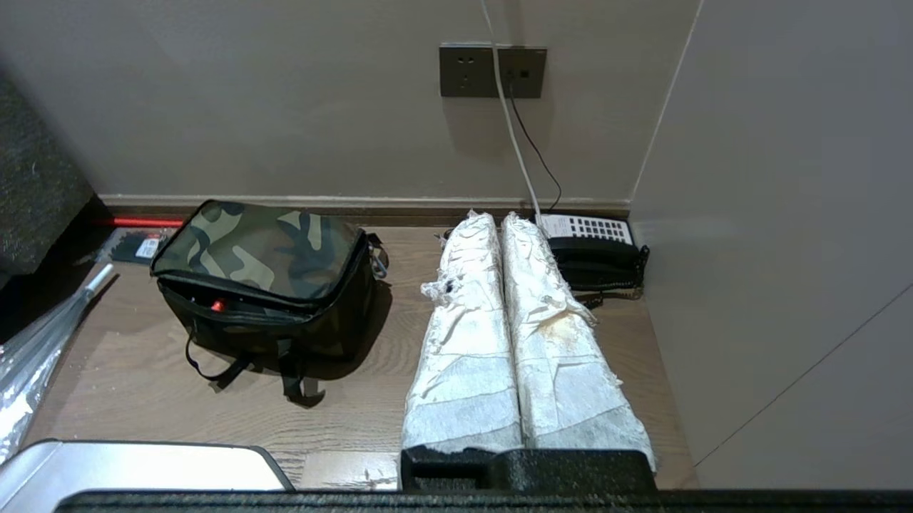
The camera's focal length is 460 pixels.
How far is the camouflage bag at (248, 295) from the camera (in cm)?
73.1
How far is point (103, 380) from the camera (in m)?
0.805
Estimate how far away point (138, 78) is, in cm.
79.4
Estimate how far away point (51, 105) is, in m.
0.836
